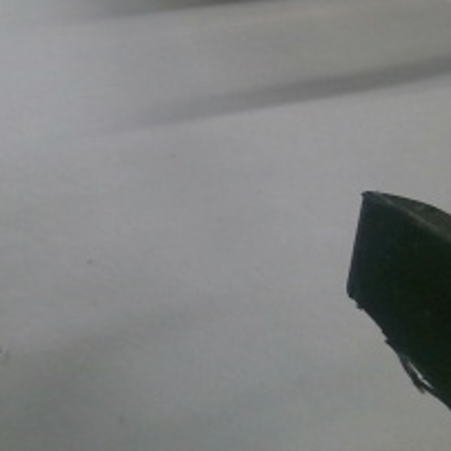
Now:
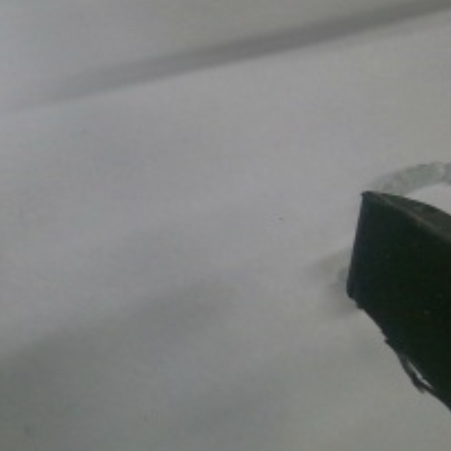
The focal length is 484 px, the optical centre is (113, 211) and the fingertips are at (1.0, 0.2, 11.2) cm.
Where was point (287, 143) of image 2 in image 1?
[363, 177]
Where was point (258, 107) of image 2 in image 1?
[336, 142]
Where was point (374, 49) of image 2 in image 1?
out of view
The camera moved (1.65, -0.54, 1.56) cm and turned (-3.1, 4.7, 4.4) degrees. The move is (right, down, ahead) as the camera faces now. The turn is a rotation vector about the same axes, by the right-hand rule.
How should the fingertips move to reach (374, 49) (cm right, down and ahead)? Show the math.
In image 1: out of view, so can't triangulate
Depth ≈ 20.1 cm
Right of the camera = (x - centre x) * depth / focal length = (374 - 113) * 20.1 / 484 = 10.8 cm
Down from the camera = (y - centre y) * depth / focal length = (49 - 211) * 20.1 / 484 = -6.7 cm
Offset = (right, down, depth) - fingertips = (10.8, -6.7, 20.1) - (1.0, 0.2, 11.2) = (9.8, -6.9, 8.9) cm
Between the fingers? no
